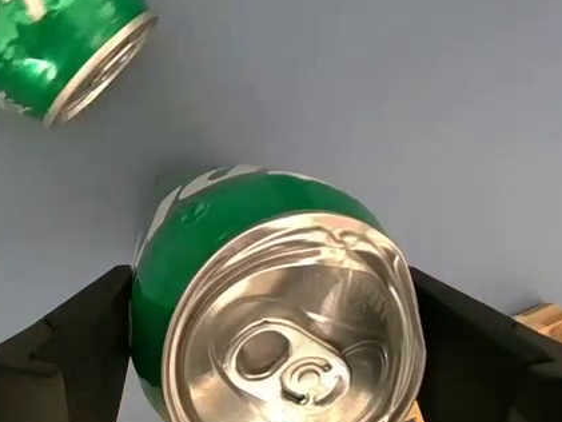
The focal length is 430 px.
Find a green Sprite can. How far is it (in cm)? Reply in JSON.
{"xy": [278, 346], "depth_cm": 7.8}
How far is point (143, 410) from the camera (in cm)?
20.2
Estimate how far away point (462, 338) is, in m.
0.074
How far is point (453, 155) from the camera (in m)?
0.219
